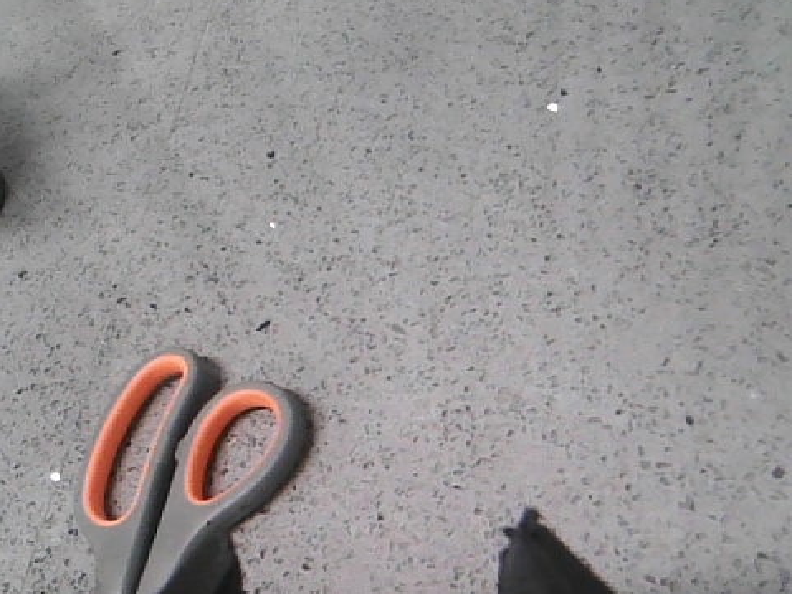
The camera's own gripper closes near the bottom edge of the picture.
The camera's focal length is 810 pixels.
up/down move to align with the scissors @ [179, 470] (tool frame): 0.057 metres down.
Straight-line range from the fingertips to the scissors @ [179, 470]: 0.170 metres.
